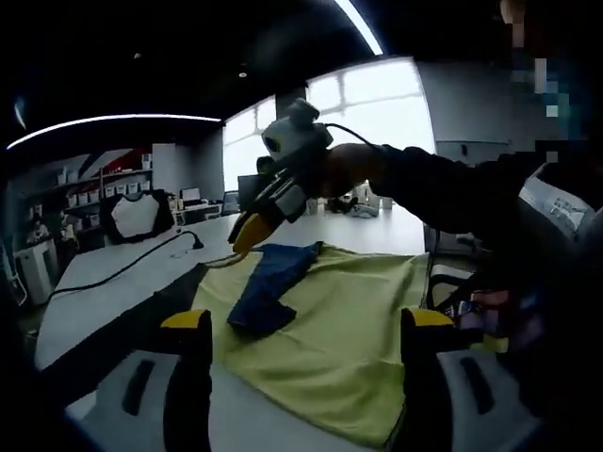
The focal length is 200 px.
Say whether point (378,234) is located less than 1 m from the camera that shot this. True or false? true
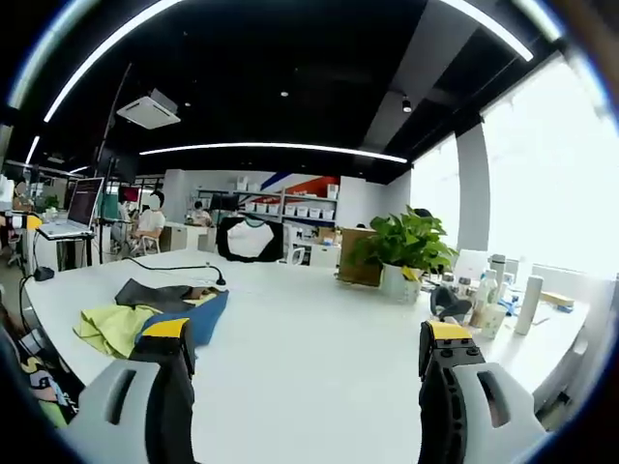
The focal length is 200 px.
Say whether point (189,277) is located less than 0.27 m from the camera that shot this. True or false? false
